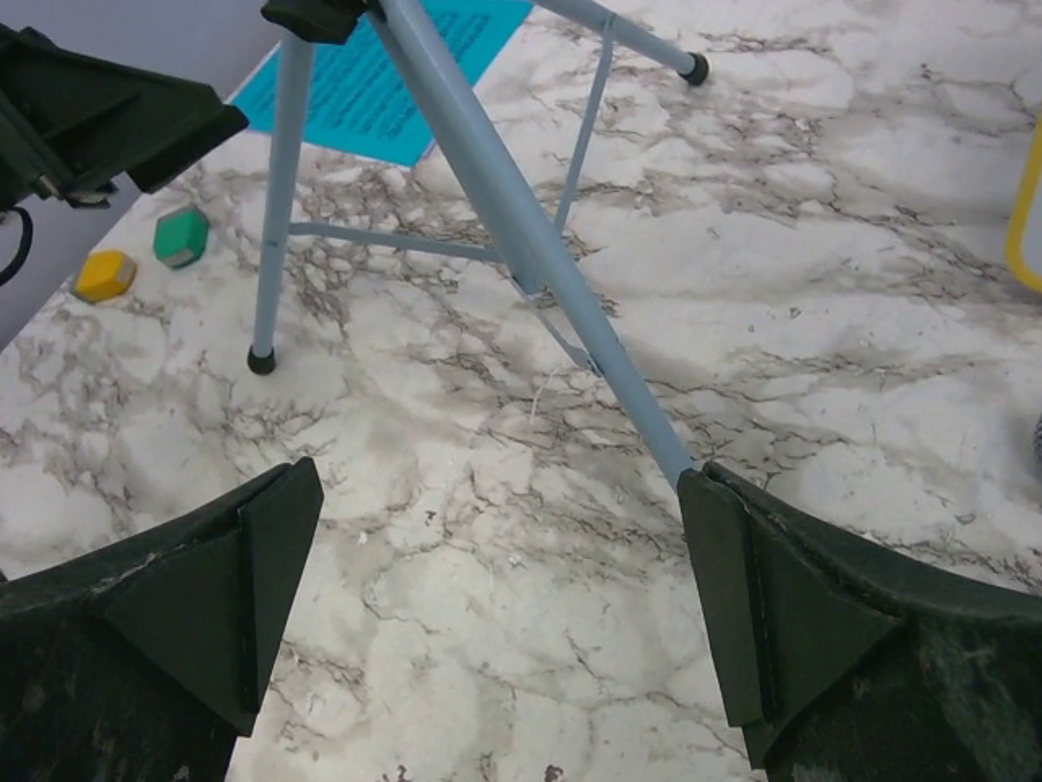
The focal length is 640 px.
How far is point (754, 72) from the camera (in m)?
0.460
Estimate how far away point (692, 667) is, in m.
0.301
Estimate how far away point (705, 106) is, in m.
0.460
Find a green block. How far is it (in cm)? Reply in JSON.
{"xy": [179, 245], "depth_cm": 56.4}
